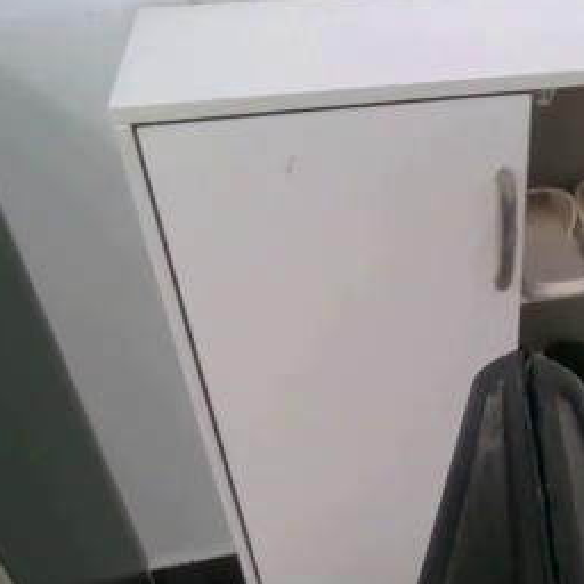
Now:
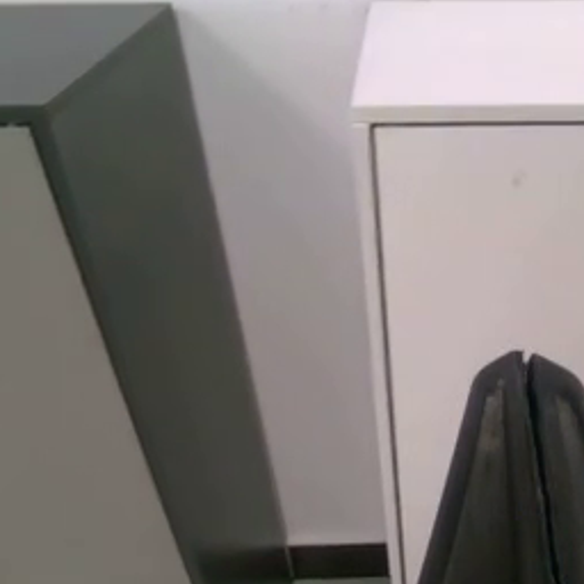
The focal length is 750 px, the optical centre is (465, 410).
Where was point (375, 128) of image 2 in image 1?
[137, 129]
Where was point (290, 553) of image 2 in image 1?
[153, 577]
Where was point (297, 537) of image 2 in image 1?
[157, 560]
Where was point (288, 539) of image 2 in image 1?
[148, 563]
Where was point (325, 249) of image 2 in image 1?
[133, 262]
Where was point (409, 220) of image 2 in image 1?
[189, 216]
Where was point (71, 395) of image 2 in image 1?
out of view
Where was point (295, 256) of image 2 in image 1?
[103, 272]
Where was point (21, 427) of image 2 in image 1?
out of view
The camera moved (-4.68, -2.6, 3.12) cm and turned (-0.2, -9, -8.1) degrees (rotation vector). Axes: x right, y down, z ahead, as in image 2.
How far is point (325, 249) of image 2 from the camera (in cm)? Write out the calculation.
In image 1: (133, 262)
Lens distortion: small
Corrected for the turn = (133, 262) rotated by (0.2, 9, 8.1) degrees = (288, 232)
Parallax in x = 288 - 325 = -37 px
Pixels from centre = 288 - 465 = -177 px
Depth = (focal length * move right - pixels from centre * move ahead) / parallax = (750 * (-4.68) - (-177) * 3.12) / (-37) = (-3510 - (-552.24)) / (-37) = -2957.76 / (-37) = 79.9 cm
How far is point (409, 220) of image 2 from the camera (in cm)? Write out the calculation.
In image 1: (189, 216)
Lens distortion: small
Corrected for the turn = (189, 216) rotated by (0.2, 9, 8.1) degrees = (344, 194)
Parallax in x = 344 - 409 = -65 px
Pixels from centre = 344 - 465 = -121 px
Depth = (focal length * move right - pixels from centre * move ahead) / parallax = (750 * (-4.68) - (-121) * 3.12) / (-65) = (-3510 - (-377.52)) / (-65) = -3132.48 / (-65) = 48.2 cm
